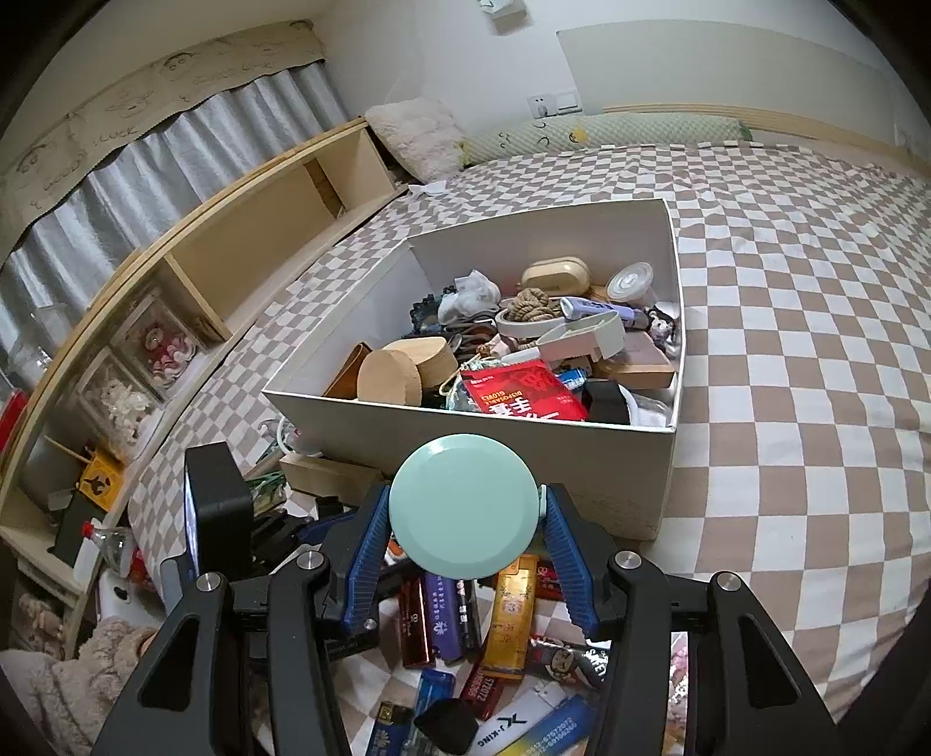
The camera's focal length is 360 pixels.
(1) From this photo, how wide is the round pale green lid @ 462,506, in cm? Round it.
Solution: Probably around 5 centimeters.
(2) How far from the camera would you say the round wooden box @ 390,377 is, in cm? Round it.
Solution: 27 centimeters from the camera.
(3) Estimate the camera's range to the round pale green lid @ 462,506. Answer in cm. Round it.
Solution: I'd estimate 11 centimeters.
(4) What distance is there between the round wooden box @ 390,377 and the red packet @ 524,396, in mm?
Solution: 106 millimeters or so.
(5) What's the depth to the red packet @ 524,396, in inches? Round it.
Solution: That's 8 inches.
